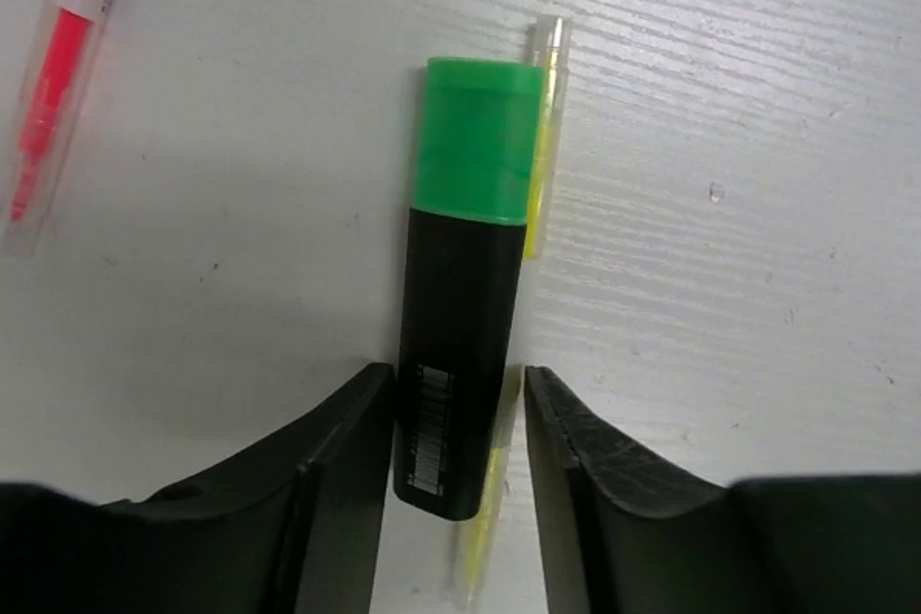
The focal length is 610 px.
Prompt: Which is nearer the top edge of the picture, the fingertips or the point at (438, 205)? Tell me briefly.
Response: The point at (438, 205) is closer to the top edge than the fingertips.

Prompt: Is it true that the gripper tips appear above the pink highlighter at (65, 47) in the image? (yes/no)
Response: No

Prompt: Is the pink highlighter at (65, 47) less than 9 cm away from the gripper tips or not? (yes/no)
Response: No

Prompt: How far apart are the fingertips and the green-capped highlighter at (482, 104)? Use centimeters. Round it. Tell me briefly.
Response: approx 6 cm

